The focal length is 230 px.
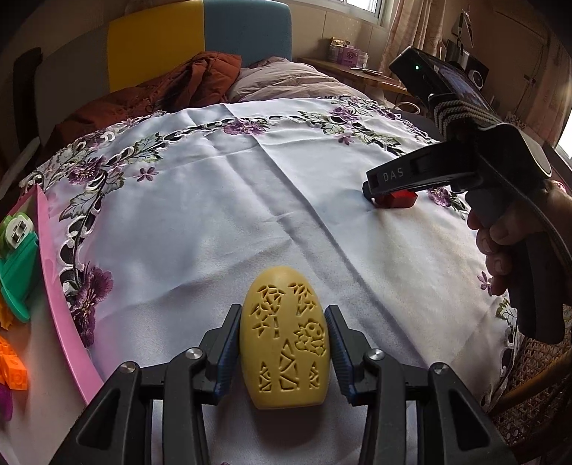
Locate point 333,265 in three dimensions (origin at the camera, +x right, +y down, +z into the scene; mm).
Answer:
(33, 23, 158)

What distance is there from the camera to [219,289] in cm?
13.5

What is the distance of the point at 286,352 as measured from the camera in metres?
0.09

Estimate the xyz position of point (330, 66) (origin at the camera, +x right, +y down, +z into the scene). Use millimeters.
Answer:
(206, -773, 845)

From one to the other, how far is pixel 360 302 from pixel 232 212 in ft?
0.39

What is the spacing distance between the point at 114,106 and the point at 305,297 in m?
0.76

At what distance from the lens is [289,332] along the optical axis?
9.1cm

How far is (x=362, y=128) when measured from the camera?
35.9 cm

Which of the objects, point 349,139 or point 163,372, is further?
point 349,139

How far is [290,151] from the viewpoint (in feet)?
0.86

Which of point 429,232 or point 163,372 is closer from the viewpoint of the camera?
point 163,372

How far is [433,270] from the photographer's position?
0.17 meters

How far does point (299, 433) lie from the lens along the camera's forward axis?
0.08 m

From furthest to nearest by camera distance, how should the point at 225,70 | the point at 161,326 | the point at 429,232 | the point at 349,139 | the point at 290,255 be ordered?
the point at 225,70
the point at 349,139
the point at 429,232
the point at 290,255
the point at 161,326

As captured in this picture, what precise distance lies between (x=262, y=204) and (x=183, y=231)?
69mm

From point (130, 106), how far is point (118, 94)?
14.9 centimetres

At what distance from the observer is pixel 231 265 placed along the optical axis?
148mm
